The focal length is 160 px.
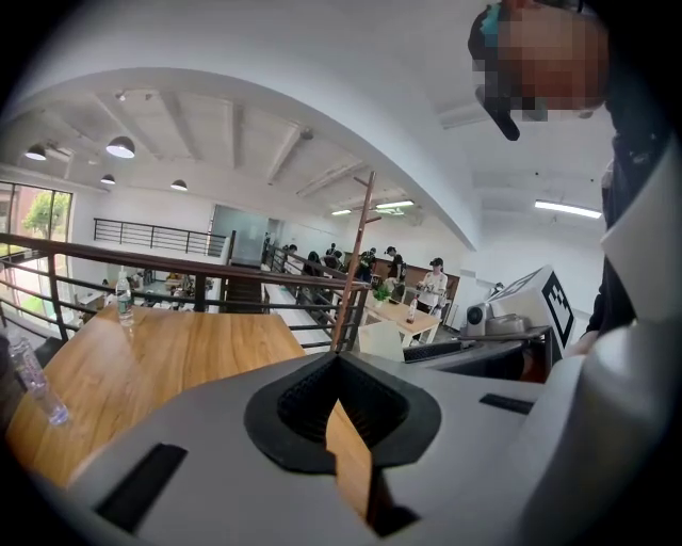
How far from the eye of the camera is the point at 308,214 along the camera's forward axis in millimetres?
6111

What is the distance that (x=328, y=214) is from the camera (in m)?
6.226

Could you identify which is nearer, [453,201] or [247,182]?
[453,201]

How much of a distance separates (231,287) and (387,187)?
5.426 metres

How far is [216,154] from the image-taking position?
3469 millimetres

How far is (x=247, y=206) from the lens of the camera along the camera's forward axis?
506.8 cm

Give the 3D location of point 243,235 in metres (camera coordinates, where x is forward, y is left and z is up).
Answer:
(5.433, 3.553, 1.419)

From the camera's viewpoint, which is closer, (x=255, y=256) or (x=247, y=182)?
(x=247, y=182)

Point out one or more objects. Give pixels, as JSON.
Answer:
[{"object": "distant people", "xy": [431, 279]}]

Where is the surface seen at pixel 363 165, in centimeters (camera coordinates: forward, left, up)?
(323.6, -57.2, 243.4)

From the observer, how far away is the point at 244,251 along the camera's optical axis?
5535 mm

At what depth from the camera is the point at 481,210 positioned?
293.5cm

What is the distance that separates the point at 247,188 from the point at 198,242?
8.399 ft

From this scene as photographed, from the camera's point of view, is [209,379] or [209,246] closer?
[209,379]

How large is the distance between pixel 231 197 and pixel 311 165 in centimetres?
310.6

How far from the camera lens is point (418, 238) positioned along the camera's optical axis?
4.352m

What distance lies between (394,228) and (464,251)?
2.191 m

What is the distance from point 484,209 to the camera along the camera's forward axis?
305.5 centimetres
